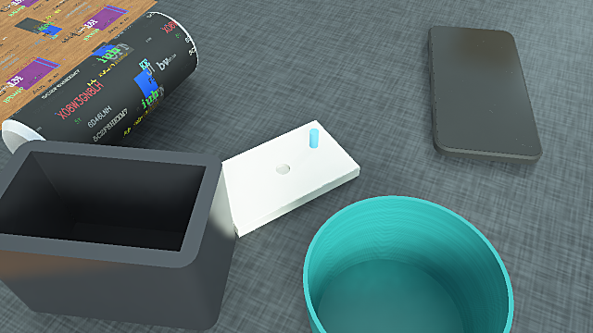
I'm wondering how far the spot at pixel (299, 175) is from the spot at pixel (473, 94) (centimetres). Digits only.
15
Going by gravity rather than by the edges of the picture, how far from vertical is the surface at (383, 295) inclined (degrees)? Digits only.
90
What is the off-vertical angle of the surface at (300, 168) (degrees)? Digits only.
90
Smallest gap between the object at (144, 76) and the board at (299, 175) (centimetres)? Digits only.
6
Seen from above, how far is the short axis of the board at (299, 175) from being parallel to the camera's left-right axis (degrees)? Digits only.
58
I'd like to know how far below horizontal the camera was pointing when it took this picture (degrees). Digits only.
50
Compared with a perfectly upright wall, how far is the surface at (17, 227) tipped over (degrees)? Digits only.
0
